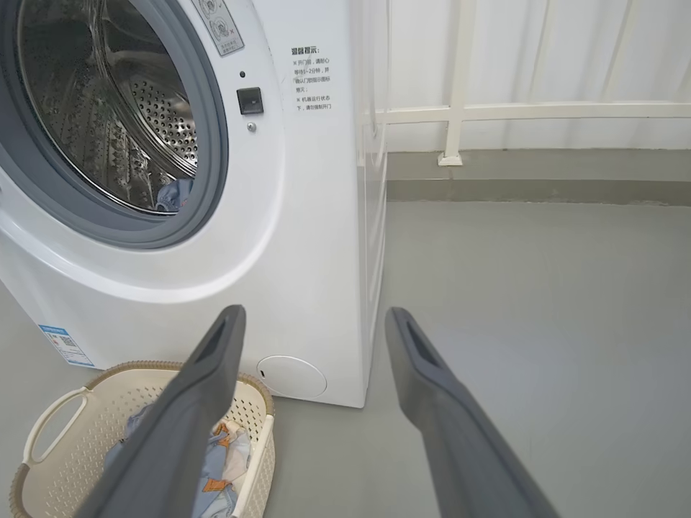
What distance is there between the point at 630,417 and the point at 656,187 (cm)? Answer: 77.1
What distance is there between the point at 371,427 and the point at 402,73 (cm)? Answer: 92.1
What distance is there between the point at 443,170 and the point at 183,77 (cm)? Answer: 89.8
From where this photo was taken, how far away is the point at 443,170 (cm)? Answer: 107.8
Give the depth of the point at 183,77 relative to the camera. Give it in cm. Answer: 29.4
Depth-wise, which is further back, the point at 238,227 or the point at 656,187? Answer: point at 656,187
